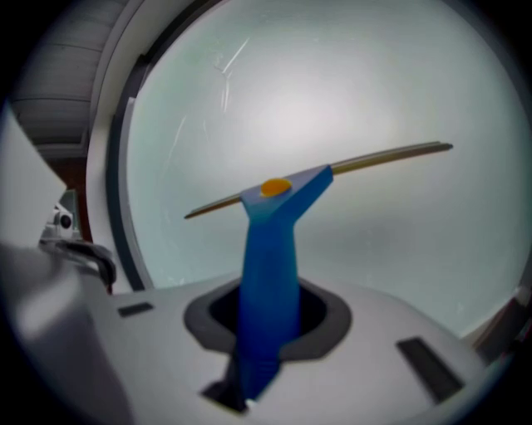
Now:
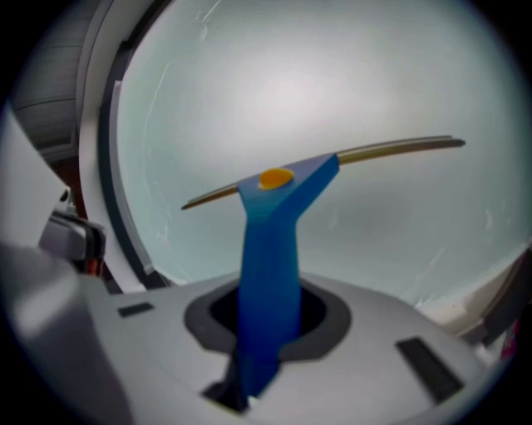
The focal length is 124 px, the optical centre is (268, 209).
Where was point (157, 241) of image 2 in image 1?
[167, 280]
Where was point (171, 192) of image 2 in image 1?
[194, 264]
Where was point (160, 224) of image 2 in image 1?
[176, 274]
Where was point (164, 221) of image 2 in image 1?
[181, 275]
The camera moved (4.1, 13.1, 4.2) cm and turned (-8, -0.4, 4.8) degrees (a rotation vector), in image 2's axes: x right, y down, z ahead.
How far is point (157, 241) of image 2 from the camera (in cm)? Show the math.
In image 1: (167, 280)
Lens distortion: too large to triangulate
Depth by eye ≈ 34.3 cm
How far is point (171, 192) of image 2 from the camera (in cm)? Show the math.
In image 1: (194, 264)
Lens distortion: too large to triangulate
Depth by eye ≈ 20.5 cm
